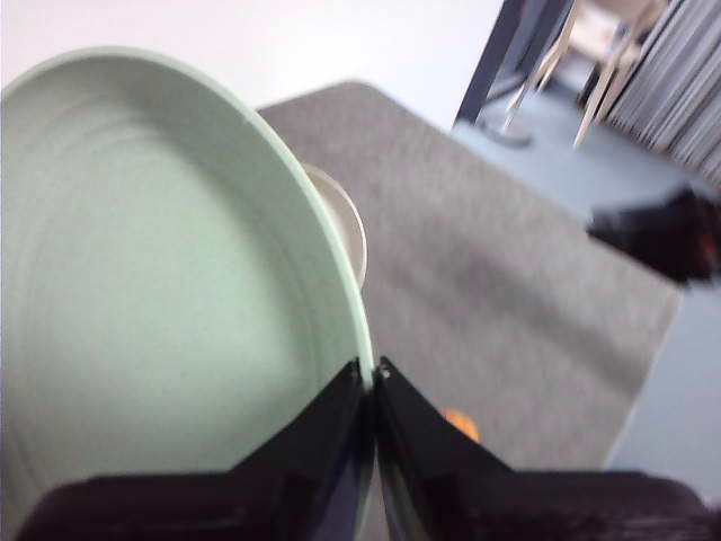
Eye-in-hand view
Point 602,374 further away than point 224,338?
yep
need distance the grey table at 496,306 to point 461,253
(Unit: inches) Reply in plain English.
Roughly 4.3 in in a straight line.
Distance of the grey table at 496,306 from the lens, in inches? Reply in plain English.
It's 29.6 in away.
camera to point 83,322 distance pls
(Unit: inches) Reply in plain English.
6.9 in, roughly.
Range to point 603,336, in inches? Reply in plain English.
The depth is 29.9 in.
Ranking point 321,494 and point 461,253 by distance from the camera, which comes out farther? Reply in plain English.
point 461,253
